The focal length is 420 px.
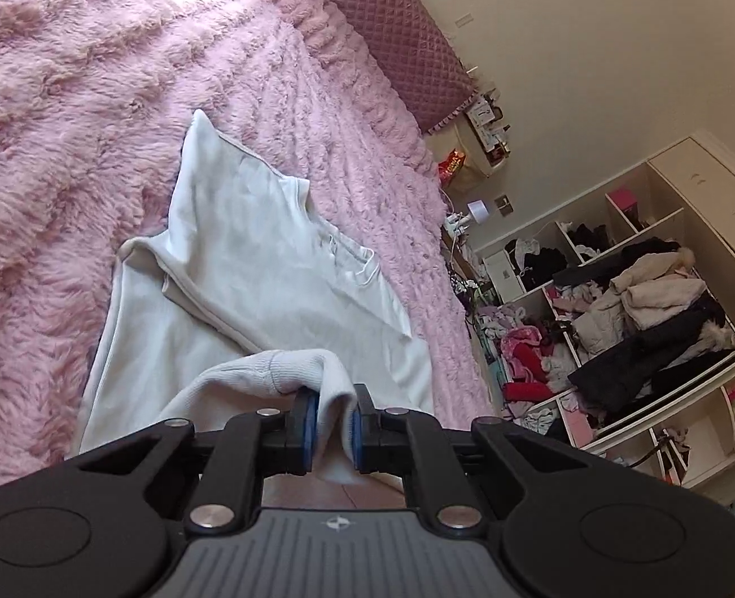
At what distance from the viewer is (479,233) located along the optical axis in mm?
2964

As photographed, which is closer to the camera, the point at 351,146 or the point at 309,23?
the point at 351,146

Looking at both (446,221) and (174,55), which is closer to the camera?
(174,55)

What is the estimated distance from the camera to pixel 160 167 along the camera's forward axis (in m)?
0.300

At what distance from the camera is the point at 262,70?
0.682 m

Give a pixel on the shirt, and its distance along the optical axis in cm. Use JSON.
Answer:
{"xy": [244, 278], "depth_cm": 33.9}

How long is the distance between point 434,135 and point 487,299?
1284 millimetres

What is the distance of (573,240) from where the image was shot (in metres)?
2.892

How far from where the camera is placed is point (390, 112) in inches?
62.69

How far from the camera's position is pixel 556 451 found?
0.080 metres

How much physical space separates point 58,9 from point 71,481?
0.397m

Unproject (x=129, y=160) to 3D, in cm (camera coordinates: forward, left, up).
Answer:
(27.2, 17.9, 10.5)

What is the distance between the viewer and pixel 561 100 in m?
2.242

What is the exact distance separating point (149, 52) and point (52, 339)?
1.152 feet

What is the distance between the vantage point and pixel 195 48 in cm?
46.5

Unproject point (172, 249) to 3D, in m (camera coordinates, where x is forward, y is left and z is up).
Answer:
(0.265, 0.132, 0.034)

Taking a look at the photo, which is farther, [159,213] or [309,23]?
[309,23]

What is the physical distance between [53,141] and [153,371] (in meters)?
0.167
